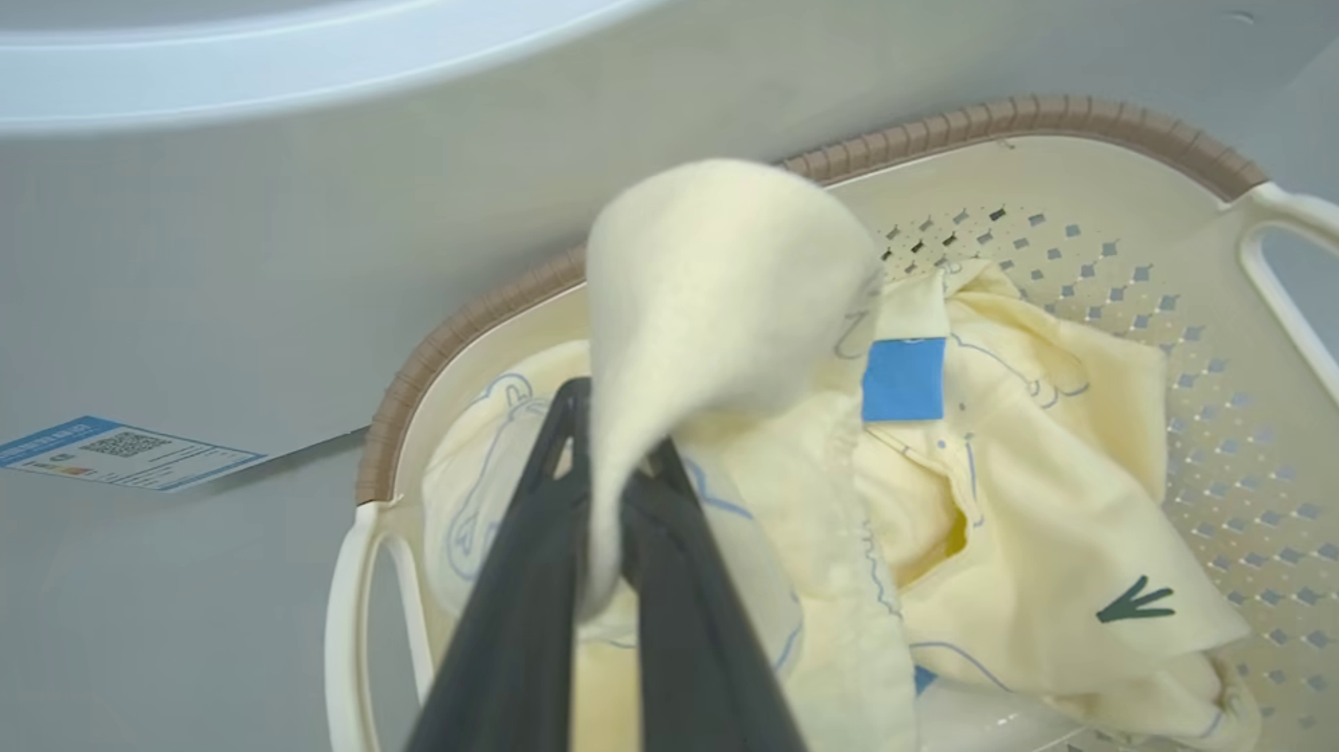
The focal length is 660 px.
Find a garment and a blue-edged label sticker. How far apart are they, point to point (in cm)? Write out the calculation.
Garment: at (1065, 602), depth ≈ 20.6 cm
Blue-edged label sticker: at (904, 364), depth ≈ 24.5 cm
Offset in the image plane ≈ 8.0 cm
Depth offset = 24.5 − 20.6 = 3.9 cm
Total distance = √(offset in the image plane² + depth offset²) = √(8.0² + 3.9²) = 8.9 cm
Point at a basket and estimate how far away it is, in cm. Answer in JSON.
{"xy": [1065, 185], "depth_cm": 21.1}
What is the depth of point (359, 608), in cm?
18.0
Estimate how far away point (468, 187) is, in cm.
18.8
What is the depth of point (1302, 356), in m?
0.17
